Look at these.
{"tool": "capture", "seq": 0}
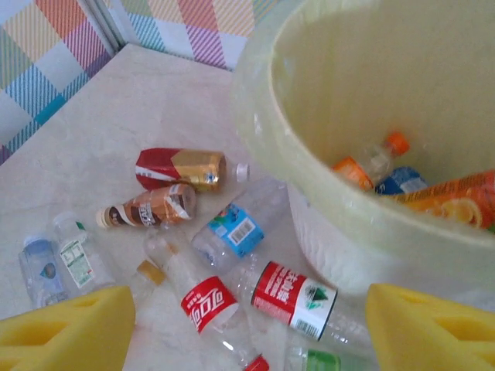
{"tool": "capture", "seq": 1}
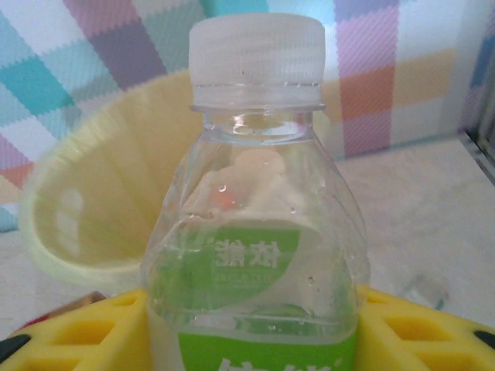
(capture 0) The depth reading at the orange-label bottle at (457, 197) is 29.3 centimeters.
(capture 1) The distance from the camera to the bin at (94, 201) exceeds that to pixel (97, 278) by 15.2 centimeters.
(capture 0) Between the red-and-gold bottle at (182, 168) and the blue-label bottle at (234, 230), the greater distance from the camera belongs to the red-and-gold bottle.
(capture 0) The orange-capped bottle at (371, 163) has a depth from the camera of 42.7 centimeters.
